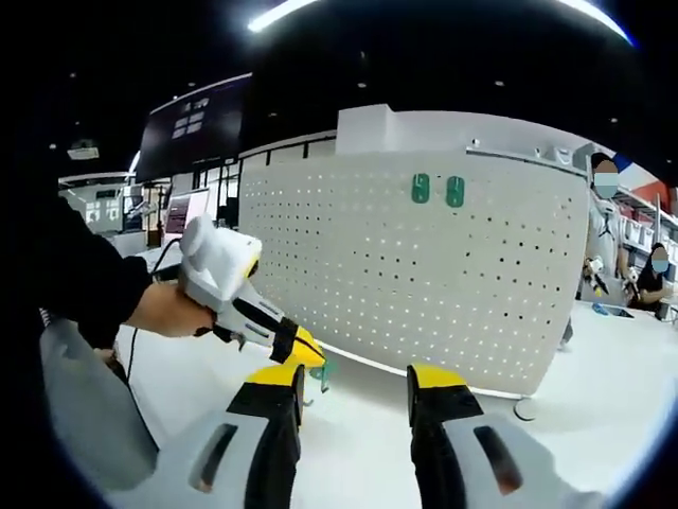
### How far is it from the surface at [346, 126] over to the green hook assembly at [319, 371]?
126.0 inches

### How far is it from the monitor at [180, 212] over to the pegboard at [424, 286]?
37.0 inches

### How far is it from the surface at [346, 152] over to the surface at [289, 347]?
118.6 inches

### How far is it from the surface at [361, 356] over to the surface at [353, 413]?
5.3 inches

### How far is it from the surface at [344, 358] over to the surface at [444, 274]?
9.7 inches

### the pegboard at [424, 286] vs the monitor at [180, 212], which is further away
The monitor

